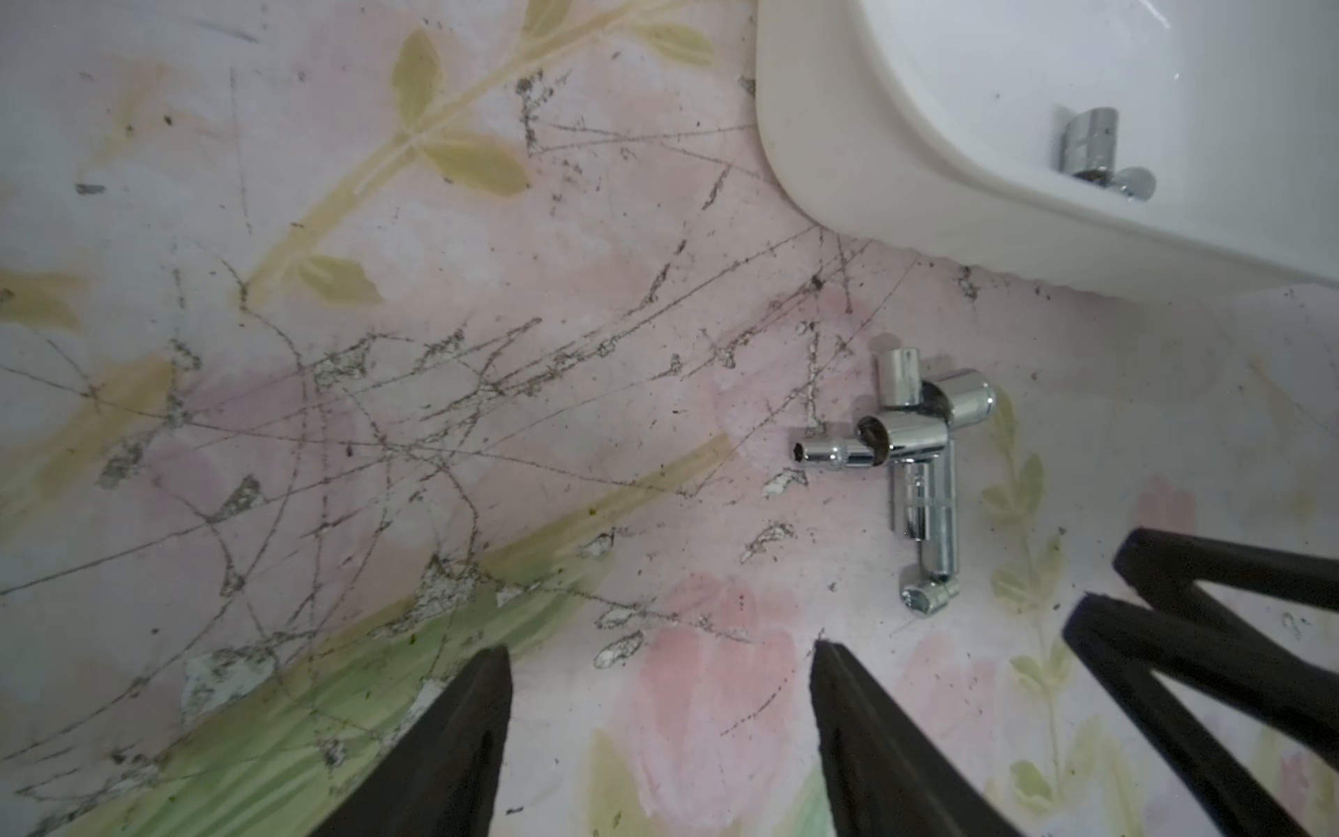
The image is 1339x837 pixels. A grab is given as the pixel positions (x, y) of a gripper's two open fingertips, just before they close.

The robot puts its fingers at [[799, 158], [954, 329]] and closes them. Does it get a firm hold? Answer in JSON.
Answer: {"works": false, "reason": "misses"}

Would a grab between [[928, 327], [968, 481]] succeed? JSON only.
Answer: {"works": true}

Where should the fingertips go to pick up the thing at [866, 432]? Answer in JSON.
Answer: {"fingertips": [[834, 348], [983, 534]]}

